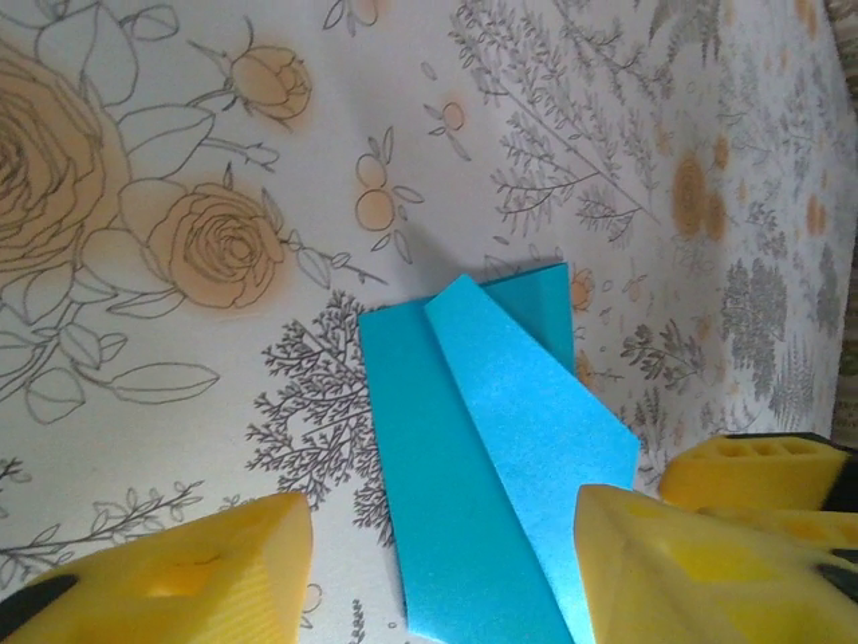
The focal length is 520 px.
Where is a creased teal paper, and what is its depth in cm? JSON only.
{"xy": [553, 442], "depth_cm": 16.8}
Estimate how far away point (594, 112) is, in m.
0.211
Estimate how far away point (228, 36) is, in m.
0.111
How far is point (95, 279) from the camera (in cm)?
9.7
